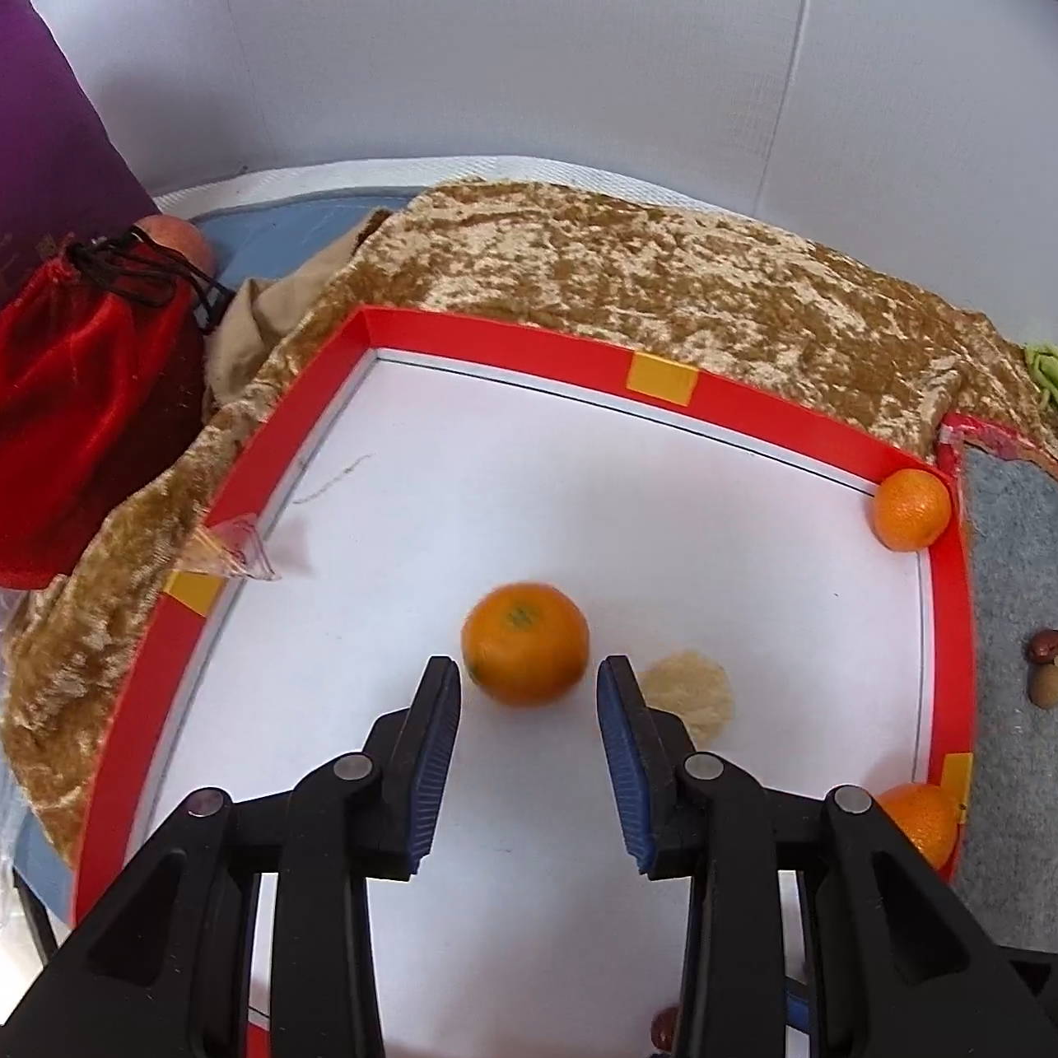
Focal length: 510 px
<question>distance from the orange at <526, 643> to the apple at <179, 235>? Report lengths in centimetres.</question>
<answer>Around 31 cm, point to point.</answer>
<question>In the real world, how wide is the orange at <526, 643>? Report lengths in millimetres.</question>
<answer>Looks like 33 mm.</answer>
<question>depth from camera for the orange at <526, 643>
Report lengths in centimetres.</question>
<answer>Depth: 12 cm.</answer>
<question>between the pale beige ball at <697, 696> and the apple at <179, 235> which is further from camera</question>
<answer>The apple, by depth.</answer>
